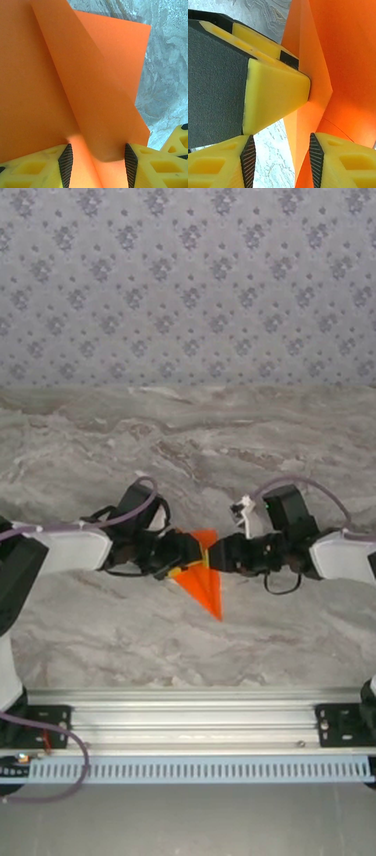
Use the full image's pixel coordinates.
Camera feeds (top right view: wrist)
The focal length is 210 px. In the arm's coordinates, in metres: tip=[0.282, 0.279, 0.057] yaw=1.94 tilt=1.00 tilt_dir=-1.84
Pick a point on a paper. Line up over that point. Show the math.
Paper: at (363, 18)
Going straight down, the gripper lands at: (341, 128)
Offset right in the picture ≈ 0.019 m
Offset up in the picture ≈ 0.061 m
Picture right, in the arm's axes = (cos(yaw), sin(yaw)) = (cos(1.94), sin(1.94)) = (-0.361, 0.933)
Picture up, in the arm's axes = (-sin(yaw), cos(yaw)) = (-0.933, -0.361)
Move = offset right × picture right + offset up × picture up = 0.019 × (-0.361, 0.933) + 0.061 × (-0.933, -0.361) = (-0.064, -0.004) m
Goal = tip + move = (0.282, 0.279) + (-0.064, -0.004) = (0.218, 0.275) m
Length of the move = √((-0.064)² + (-0.004)²) = 0.064 m
Lined up already (within 0.02 m)? 0.064 ≥ 0.02, so no
